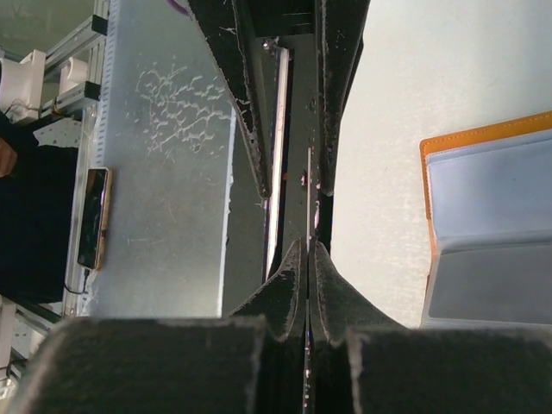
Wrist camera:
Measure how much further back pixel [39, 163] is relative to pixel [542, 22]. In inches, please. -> 29.2
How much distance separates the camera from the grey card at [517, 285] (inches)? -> 7.6
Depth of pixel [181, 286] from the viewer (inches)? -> 18.0
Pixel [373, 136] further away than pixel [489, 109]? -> yes
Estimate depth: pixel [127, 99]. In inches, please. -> 24.2
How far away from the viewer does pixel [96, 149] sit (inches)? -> 26.6
